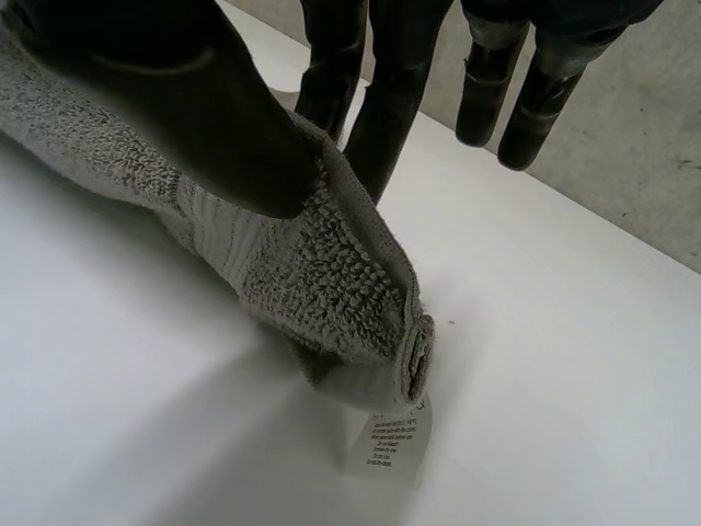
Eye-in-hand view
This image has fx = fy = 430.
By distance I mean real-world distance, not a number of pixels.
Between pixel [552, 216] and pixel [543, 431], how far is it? Between pixel [543, 431] and pixel [552, 216], the distance is 31.6 cm.
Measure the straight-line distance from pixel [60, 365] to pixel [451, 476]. A string stretched from pixel [60, 365] to pixel [451, 476] would measure 26.1 cm.
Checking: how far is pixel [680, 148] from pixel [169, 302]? Pixel [680, 148] and pixel [169, 302] are 61.1 cm apart.
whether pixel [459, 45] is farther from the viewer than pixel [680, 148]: yes
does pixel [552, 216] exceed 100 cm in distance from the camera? no
